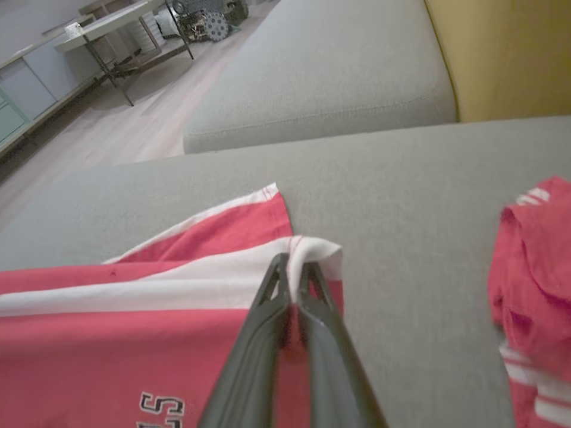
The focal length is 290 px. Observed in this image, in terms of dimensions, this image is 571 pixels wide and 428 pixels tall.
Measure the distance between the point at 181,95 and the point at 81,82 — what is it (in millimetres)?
988

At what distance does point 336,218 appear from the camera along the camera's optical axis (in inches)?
11.11

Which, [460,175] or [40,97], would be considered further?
[40,97]

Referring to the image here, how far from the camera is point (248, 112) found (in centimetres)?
61.0

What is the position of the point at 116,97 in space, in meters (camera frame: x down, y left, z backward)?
(-0.883, 1.282, -2.310)

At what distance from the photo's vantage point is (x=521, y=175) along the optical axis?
0.262 meters

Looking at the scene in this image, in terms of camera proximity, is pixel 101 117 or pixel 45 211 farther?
pixel 101 117

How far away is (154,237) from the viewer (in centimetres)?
32.7

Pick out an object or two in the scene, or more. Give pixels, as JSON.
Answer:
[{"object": "garment", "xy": [88, 333]}]

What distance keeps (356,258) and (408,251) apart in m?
0.042

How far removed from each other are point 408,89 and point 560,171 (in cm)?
31.9

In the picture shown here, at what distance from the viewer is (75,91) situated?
2.230m

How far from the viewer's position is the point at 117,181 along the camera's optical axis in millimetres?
497

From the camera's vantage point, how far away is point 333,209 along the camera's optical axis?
292 mm

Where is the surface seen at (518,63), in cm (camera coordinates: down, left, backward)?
(-19.8, -30.6, -38.2)

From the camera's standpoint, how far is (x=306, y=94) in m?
0.575

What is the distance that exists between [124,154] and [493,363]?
5.662ft

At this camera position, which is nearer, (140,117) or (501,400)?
(501,400)
